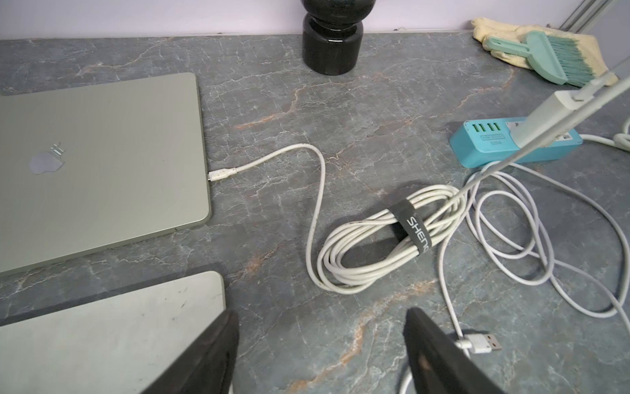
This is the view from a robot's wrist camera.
[INFO] depth reading for point [448, 52] (mm): 411
[INFO] depth reading for point [406, 205] (mm): 228
[INFO] depth reading for point [124, 16] (mm): 357
[INFO] depth reading for point [482, 201] (mm): 261
[INFO] depth reading for point [275, 323] (mm): 201
